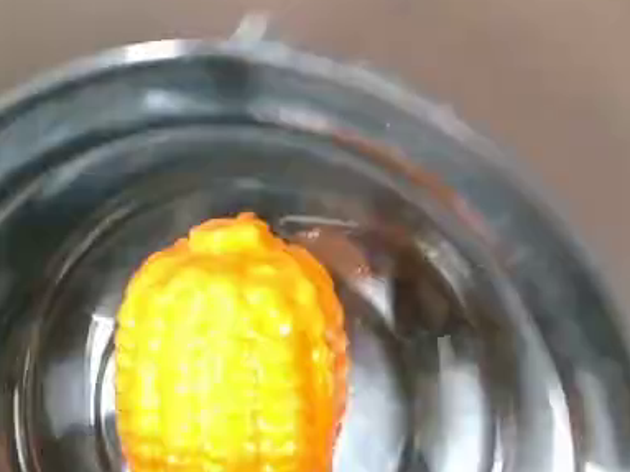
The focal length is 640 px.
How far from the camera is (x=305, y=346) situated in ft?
0.366

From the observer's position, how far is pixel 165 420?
107 millimetres

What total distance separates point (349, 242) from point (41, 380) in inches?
4.82

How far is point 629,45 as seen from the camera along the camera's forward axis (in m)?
0.294

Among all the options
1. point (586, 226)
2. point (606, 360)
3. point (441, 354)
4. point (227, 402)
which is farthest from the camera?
point (586, 226)

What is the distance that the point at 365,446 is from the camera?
243 mm

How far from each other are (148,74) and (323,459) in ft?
0.349

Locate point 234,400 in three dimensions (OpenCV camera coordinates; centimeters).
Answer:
(-1.4, 2.8, 10.6)

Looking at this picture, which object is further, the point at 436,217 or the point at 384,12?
the point at 384,12

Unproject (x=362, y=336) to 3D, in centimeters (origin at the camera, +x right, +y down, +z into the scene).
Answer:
(1.8, 3.8, 24.2)

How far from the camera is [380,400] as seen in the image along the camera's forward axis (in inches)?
9.59

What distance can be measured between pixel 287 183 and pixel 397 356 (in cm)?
8.1

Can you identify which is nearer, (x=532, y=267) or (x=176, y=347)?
(x=176, y=347)

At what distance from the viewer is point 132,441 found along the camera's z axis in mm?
109

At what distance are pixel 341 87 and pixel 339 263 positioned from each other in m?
0.077

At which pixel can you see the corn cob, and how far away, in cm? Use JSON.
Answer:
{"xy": [227, 377], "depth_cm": 10.6}

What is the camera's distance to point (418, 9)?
30.1 centimetres

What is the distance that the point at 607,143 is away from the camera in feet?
0.962
